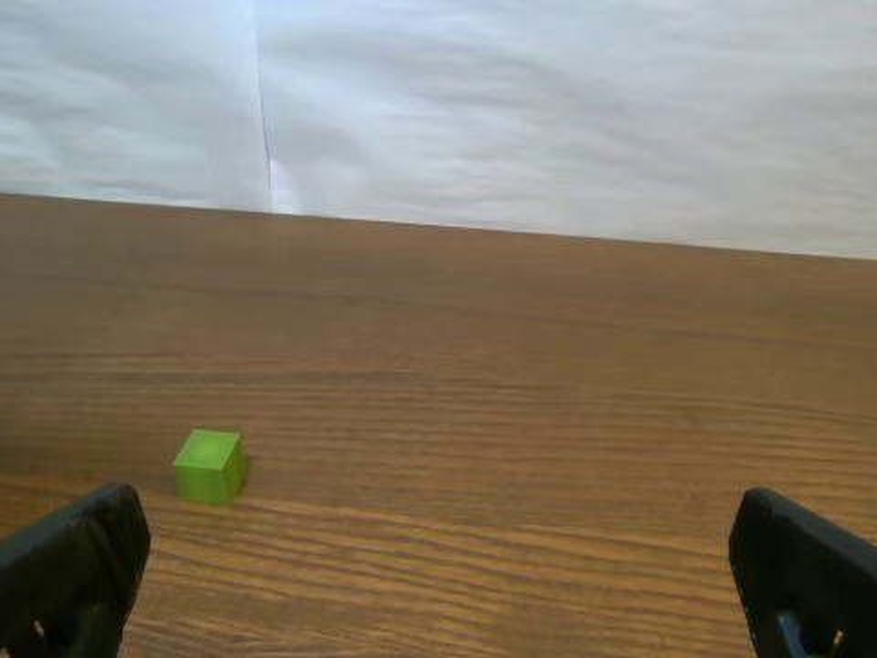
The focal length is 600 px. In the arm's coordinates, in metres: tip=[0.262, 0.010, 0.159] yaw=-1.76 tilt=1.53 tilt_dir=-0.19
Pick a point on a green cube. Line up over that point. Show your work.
Green cube: at (211, 465)
Spot straight below the gripper: below the picture
Error right in the picture ~ -0.111 m
Error up in the picture ~ 0.154 m
Picture right, in the arm's axes = (cos(yaw), sin(yaw)) = (cos(-1.76), sin(-1.76)) = (-0.188, -0.982)
Picture up, in the arm's axes = (-sin(yaw), cos(yaw)) = (0.982, -0.188)
Move = error right * picture right + error up * picture up = -0.111 * (-0.188, -0.982) + 0.154 * (0.982, -0.188) = (0.172, 0.080) m
Target = tip + move = (0.262, 0.010) + (0.172, 0.080) = (0.434, 0.090) m
Distance to move = sqrt(0.172**2 + 0.080**2) = 0.190 m
Lined up to begin with (within 0.02 m)? 0.190 >= 0.02, so no
